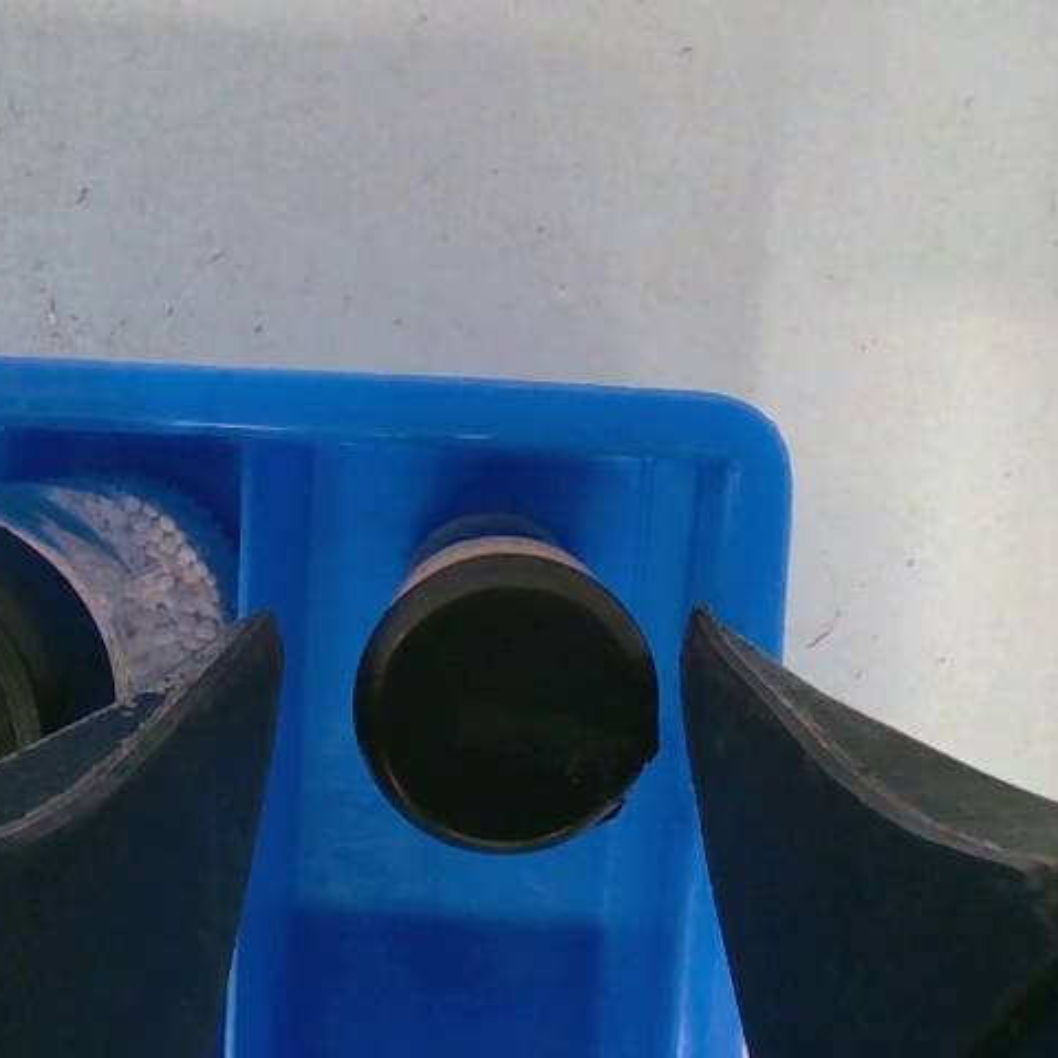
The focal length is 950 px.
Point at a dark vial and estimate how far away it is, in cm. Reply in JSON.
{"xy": [503, 706], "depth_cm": 12.4}
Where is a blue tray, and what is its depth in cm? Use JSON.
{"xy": [424, 948], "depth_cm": 24.0}
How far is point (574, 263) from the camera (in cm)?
22.8
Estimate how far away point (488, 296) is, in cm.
22.9
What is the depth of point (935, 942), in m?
0.065
